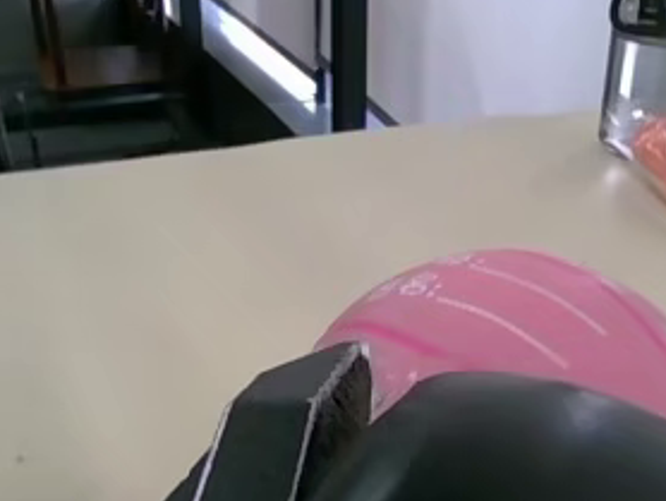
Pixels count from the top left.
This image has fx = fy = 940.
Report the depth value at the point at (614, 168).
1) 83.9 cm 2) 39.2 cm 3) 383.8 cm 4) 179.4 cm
1

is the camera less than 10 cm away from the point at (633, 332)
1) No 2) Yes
1

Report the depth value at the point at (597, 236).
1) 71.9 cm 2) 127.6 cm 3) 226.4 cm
1

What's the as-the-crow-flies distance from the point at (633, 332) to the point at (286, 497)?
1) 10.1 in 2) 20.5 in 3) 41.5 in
1

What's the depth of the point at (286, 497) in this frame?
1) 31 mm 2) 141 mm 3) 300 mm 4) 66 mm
4

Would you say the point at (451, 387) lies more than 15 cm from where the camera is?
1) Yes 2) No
2

